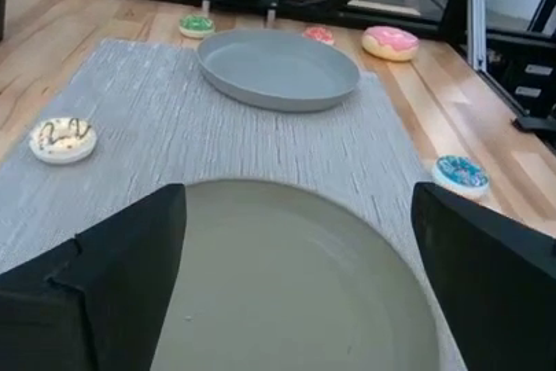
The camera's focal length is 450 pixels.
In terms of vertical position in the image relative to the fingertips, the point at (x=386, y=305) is further down.
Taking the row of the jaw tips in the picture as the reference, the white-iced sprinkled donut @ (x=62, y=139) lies above it.
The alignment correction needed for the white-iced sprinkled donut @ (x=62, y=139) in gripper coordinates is 17 cm left and 7 cm down.
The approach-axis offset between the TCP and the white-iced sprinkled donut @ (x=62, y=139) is 23 cm.
